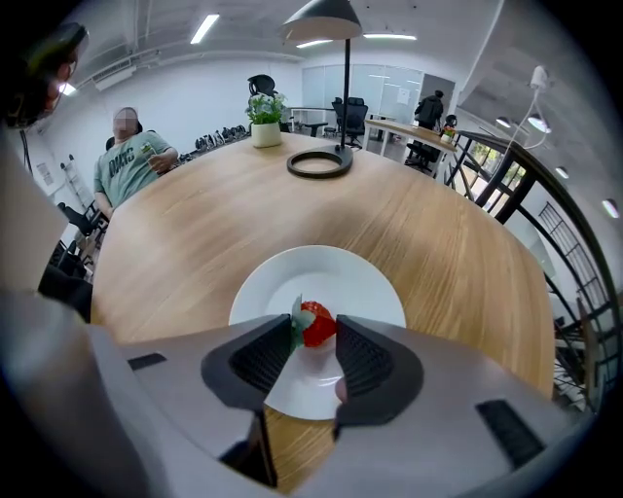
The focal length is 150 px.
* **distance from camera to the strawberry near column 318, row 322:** 4 in.
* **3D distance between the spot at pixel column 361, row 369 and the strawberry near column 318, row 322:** 2 in.
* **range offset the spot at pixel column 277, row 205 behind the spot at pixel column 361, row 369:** 6 in.
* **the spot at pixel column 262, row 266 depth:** 6 in.
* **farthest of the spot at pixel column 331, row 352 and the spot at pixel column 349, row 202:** The spot at pixel column 349, row 202.
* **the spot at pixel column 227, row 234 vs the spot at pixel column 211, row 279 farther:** The spot at pixel column 227, row 234.
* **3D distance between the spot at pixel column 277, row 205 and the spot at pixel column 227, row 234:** 3 in.
